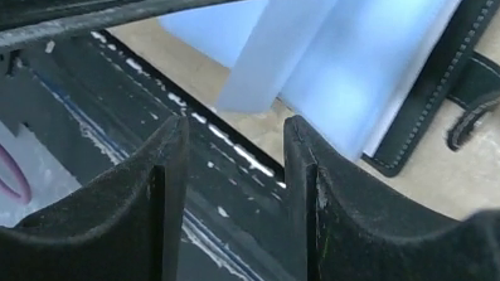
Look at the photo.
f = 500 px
<question>Which way to the card holder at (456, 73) from the tool tip, left or right?</question>
<answer>Right</answer>
<question>gripper pushed 70 mm where it points... still short of the card holder? Reply YES or NO.</question>
<answer>NO</answer>
